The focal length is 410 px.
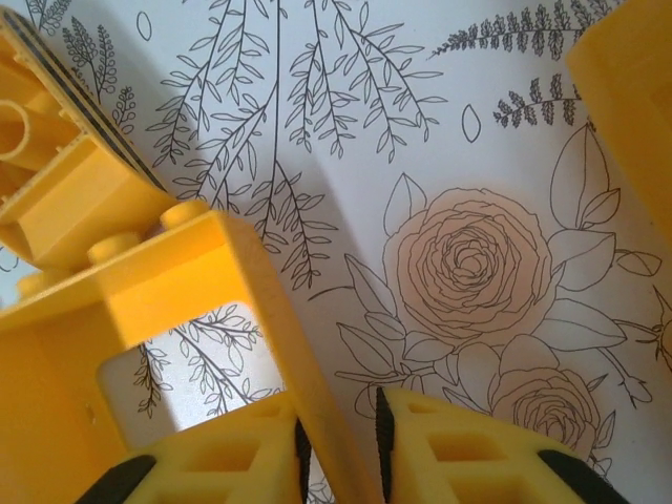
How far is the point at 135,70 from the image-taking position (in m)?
0.11

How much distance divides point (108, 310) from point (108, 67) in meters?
0.07

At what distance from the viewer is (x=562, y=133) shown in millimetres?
101

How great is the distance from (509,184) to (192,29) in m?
0.09

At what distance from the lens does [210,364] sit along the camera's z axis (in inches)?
4.18

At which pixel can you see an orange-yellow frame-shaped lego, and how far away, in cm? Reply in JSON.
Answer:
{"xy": [159, 285], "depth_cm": 10.2}

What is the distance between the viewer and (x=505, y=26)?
10.2 cm

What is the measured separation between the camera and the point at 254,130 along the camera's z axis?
106 mm

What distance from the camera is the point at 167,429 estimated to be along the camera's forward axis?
0.11 m

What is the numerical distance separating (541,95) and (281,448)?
99 millimetres

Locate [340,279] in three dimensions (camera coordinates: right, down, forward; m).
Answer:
(0.000, 0.007, 0.104)

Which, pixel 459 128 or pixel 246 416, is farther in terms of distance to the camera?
pixel 459 128

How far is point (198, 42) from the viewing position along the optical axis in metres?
0.11

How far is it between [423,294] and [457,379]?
2.3cm

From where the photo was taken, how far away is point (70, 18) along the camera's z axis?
111 millimetres

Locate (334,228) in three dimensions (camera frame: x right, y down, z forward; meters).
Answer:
(-0.001, -0.006, 0.104)
